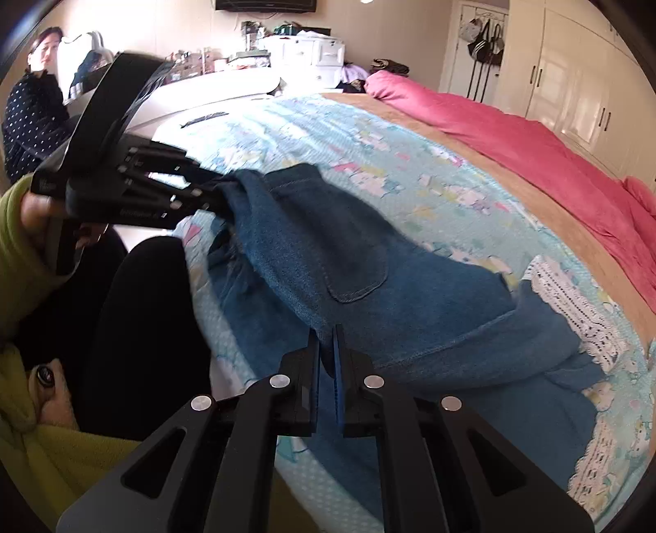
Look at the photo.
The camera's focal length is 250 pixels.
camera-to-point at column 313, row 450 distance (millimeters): 134
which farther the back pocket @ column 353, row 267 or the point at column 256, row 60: point at column 256, row 60
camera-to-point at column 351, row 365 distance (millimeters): 84
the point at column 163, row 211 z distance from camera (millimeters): 126
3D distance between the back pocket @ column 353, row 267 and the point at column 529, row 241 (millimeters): 337
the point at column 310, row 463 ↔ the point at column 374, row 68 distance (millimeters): 2720
